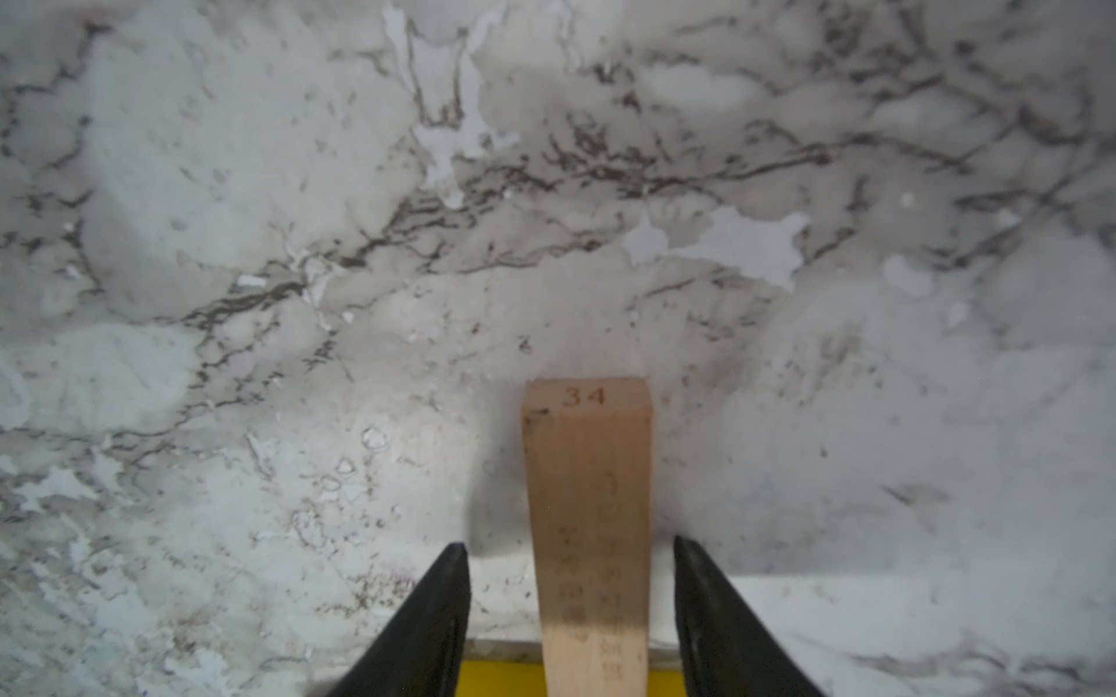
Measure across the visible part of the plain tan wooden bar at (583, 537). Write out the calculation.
Real span ≈ 2.4 cm
Edge pixels: (532, 537), (650, 537)
Span in the image = 650 − 532 = 118 px
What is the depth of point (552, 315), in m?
0.080
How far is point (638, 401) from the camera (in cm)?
7.3
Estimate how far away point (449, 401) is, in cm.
8.8
